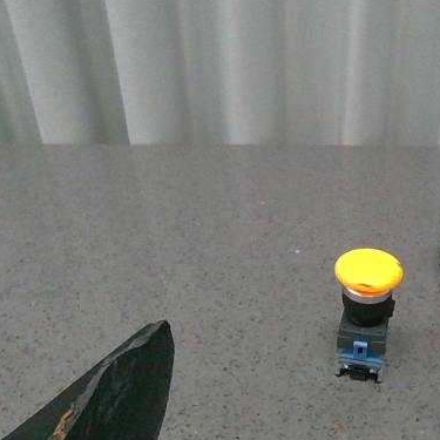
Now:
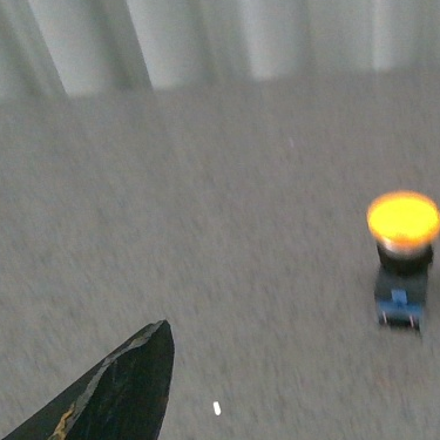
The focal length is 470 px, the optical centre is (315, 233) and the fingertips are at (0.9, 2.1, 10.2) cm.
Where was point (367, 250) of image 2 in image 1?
[331, 304]
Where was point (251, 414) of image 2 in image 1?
out of view
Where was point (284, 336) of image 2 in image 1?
[246, 381]
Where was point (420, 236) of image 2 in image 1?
[383, 287]
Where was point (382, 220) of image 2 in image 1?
[348, 270]
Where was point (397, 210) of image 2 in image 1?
[362, 261]
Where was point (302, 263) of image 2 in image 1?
[267, 313]
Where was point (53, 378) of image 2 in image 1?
out of view
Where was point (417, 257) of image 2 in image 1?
[379, 303]
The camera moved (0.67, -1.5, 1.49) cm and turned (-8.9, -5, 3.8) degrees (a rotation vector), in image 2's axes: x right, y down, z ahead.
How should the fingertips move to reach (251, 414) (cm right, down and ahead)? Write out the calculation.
Match in image 1: out of view, so can't triangulate
Estimated depth ≈ 24.2 cm
Right of the camera = (x - centre x) * depth / focal length = (251 - 315) * 24.2 / 470 = -3.3 cm
Down from the camera = (y - centre y) * depth / focal length = (414 - 233) * 24.2 / 470 = 9.3 cm
Offset = (right, down, depth) - fingertips = (-3.3, 9.3, 24.2) - (0.9, 2.1, 10.2) = (-4.2, 7.2, 14.0) cm
Would closing now pinch that exact spot? no
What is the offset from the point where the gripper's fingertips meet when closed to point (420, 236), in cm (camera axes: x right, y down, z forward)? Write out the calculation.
Match in image 1: (383, 287)
Lens distortion: small
Without the rotation = (383, 287) rotated by (8.9, 5, -3.8) degrees = (426, 208)
Disparity in y = 208 - 236 = -28 px
Pixels from centre = 208 - 233 = -25 px
Depth = (focal length * move down - pixels from centre * move ahead) / disparity = (470 * (-1.5) - (-25) * 1.49) / (-28) = (-705 - (-37.25)) / (-28) = -667.75 / (-28) = 23.8 cm
Right of the camera = (x - centre x) * depth / focal length = (420 - 315) * 23.8 / 470 = 5.3 cm
Down from the camera = (y - centre y) * depth / focal length = (236 - 233) * 23.8 / 470 = 0.2 cm
Offset = (right, down, depth) - fingertips = (5.3, 0.2, 23.8) - (0.9, 2.1, 10.2) = (4.4, -1.9, 13.6) cm
Would closing now pinch that exact spot? no
